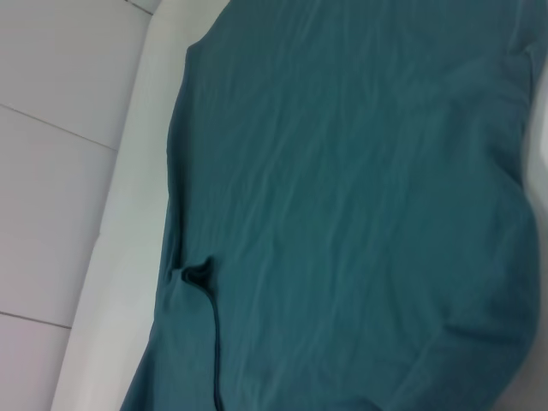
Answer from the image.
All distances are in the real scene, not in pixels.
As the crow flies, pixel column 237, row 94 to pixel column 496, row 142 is 0.386 m.
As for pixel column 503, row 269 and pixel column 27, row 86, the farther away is pixel column 27, row 86.
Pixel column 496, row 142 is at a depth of 0.273 m.
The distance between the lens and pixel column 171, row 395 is 0.484 m.
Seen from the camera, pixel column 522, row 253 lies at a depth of 0.245 m.
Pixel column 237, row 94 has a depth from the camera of 0.610 m.
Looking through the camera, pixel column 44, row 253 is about 0.978 m away.
